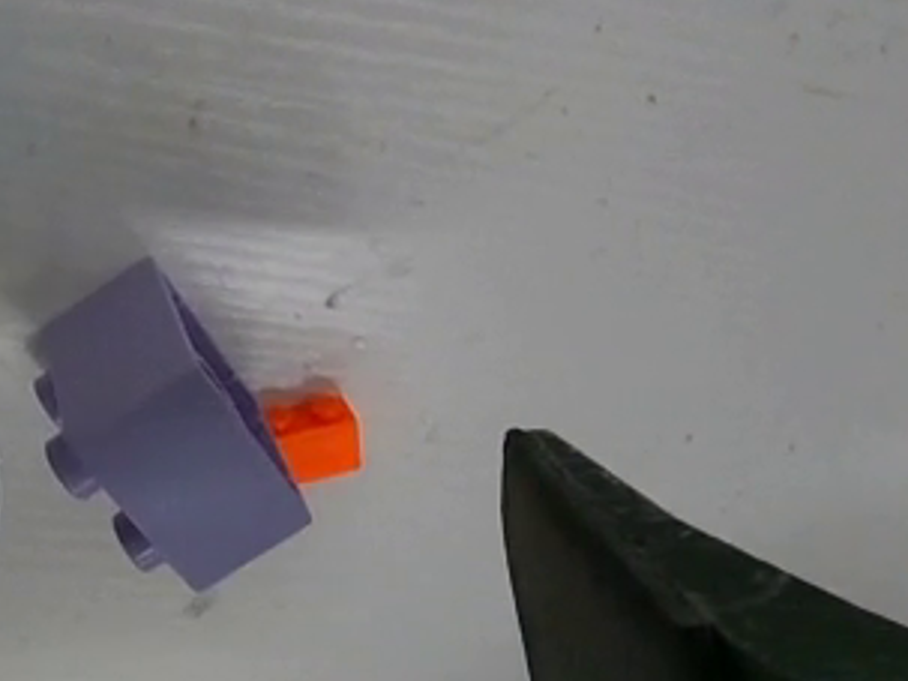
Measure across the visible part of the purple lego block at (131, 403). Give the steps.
True size ≈ 4.3 cm
Edges: (68, 309), (241, 565)
Size in pixels = √((241 - 68)² + (565 - 309)²) = 309 px
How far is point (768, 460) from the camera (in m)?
0.223
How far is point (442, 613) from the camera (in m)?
0.219
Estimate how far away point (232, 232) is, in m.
0.170
